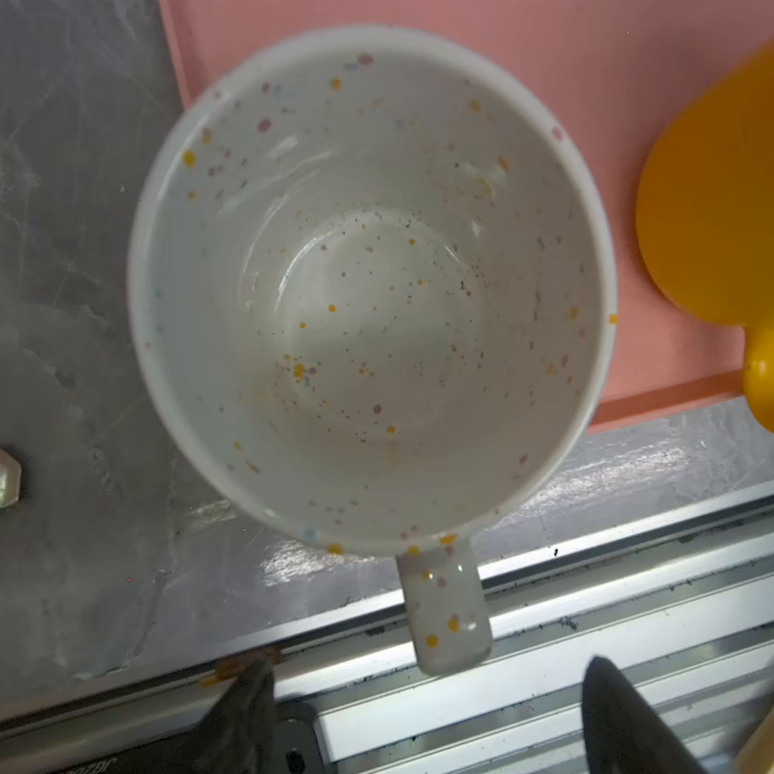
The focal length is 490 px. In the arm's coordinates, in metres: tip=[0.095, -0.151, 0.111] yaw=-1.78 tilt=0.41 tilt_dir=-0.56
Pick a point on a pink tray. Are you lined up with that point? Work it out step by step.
Pink tray: pixel (581, 79)
Where the gripper would land: (419, 658)
Offset right in the image: about 0.073 m
Offset up in the image: about 0.159 m
Image right, in the arm's axes = (cos(yaw), sin(yaw)) = (cos(-1.78), sin(-1.78)) = (-0.208, -0.978)
Image up, in the arm's axes = (-sin(yaw), cos(yaw)) = (0.978, -0.208)
Move = offset right * image right + offset up * image up = 0.073 * (-0.208, -0.978) + 0.159 * (0.978, -0.208) = (0.140, -0.104) m
Goal = tip + move = (0.095, -0.151) + (0.140, -0.104) = (0.235, -0.255) m
Distance to move = sqrt(0.140^2 + (-0.104)^2) = 0.174 m
Lined up (within 0.02 m)? 0.174 >= 0.02, so no
